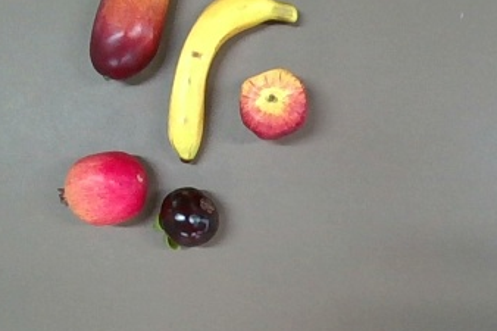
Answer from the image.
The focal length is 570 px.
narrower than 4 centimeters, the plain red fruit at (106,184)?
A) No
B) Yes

A)

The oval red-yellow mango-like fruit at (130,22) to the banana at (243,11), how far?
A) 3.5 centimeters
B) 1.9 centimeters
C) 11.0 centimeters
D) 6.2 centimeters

C)

